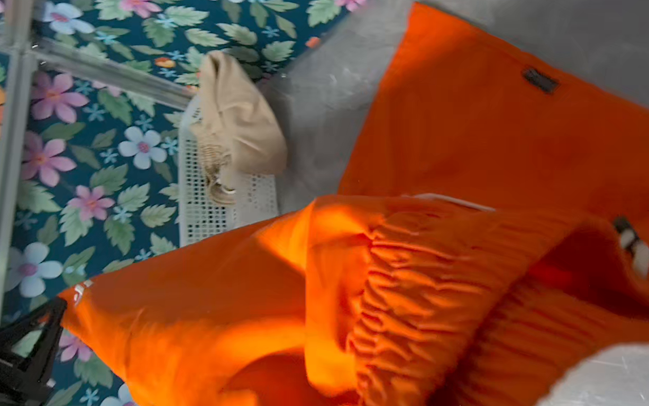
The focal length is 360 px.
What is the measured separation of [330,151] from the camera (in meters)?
0.622

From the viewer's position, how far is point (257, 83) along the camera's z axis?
87.1cm

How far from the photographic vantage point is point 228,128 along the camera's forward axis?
0.672 metres

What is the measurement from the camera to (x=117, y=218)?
805mm

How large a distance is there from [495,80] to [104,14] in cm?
66.7

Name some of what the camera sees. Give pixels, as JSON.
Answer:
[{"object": "gathered elastic waist", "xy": [398, 312]}]

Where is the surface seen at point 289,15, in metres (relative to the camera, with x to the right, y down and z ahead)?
(-0.057, -0.316, 0.674)

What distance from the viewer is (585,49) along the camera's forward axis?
32.8 centimetres

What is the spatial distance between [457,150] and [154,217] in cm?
69.3

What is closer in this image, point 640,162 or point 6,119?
point 640,162

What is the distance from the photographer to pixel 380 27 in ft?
1.854

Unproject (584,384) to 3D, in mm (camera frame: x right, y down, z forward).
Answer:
(239, 157, 289)

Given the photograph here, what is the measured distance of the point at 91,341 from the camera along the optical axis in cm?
34.3

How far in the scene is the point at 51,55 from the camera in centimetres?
76.6

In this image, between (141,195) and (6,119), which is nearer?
(6,119)

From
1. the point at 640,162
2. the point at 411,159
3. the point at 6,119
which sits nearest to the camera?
the point at 640,162

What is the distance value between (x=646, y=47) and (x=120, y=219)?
2.935 feet

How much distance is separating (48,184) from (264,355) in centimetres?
74.9
